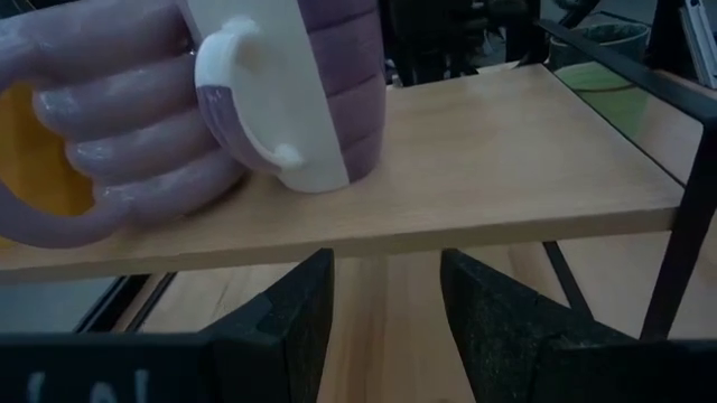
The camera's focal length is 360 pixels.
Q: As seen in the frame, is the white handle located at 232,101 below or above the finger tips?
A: In the frame, the white handle located at 232,101 is above the finger tips.
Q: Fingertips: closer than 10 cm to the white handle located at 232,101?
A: yes
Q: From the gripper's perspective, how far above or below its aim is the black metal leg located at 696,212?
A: On the wrist cam picture, the black metal leg located at 696,212 is away from where the fingers aim, vertically, by 0.9 cm up.
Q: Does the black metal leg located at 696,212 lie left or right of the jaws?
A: Compared with the jaws, the black metal leg located at 696,212 is off to the right.
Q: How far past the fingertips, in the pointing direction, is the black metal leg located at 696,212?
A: To be level with the black metal leg located at 696,212, the gripper must still advance 2.4 cm.
